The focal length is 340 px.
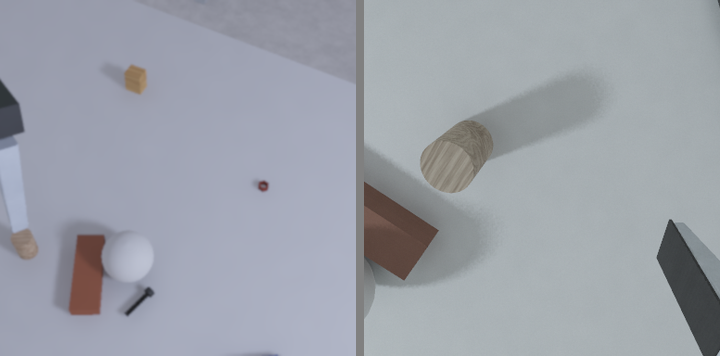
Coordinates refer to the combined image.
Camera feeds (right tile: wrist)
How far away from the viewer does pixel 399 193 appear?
190 mm

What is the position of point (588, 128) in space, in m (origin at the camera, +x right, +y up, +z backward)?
(0.021, 0.023, -0.162)

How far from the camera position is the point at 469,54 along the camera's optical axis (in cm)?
15.5

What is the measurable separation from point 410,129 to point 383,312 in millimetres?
137

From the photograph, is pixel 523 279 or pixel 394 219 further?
pixel 523 279

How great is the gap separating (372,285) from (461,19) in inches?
6.06

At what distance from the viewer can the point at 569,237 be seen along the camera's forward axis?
188 mm

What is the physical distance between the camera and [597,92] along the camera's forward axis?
155 mm

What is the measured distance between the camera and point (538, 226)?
188 mm

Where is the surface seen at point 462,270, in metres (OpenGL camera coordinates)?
(-0.048, -0.056, -0.207)

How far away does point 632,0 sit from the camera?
13.9 centimetres

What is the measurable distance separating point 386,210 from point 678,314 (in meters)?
0.173

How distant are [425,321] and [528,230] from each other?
107mm

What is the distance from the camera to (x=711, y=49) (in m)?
0.144

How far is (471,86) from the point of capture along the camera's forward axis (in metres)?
0.160
